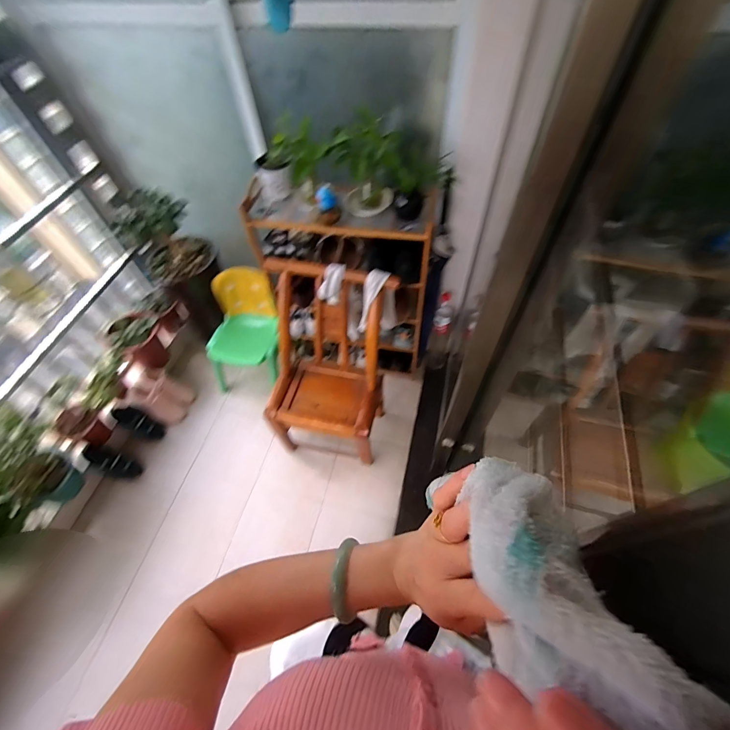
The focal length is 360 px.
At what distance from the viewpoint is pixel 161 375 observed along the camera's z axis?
1.639 metres

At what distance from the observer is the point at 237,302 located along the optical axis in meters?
1.527

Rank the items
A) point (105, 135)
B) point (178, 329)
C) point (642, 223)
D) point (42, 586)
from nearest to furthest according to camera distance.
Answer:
point (642, 223) < point (42, 586) < point (105, 135) < point (178, 329)

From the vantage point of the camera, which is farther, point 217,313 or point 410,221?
point 217,313

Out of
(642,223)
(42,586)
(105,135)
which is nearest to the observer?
(642,223)

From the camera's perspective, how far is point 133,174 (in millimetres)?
1499

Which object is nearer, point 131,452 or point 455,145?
point 455,145

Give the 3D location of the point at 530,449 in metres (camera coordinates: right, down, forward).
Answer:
(0.612, 0.316, 1.333)

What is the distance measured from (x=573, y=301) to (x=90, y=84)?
1789 millimetres

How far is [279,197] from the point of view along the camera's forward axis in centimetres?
119.6

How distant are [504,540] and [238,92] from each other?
1.445 m

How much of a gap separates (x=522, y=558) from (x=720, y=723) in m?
0.064

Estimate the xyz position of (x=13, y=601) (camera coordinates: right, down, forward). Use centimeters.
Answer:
(-119.8, 80.5, 121.8)

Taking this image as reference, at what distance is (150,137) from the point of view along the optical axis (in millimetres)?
1429

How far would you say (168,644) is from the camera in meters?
0.298

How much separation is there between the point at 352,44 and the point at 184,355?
1442mm

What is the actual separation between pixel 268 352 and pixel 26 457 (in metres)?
0.858

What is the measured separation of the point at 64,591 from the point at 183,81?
5.960 feet

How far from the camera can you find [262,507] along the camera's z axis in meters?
1.431

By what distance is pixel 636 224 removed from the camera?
40.66 inches

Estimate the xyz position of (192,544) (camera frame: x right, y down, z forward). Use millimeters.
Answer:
(-662, 691, 1378)

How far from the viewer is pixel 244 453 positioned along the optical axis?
1530 millimetres

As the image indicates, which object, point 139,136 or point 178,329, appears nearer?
point 139,136
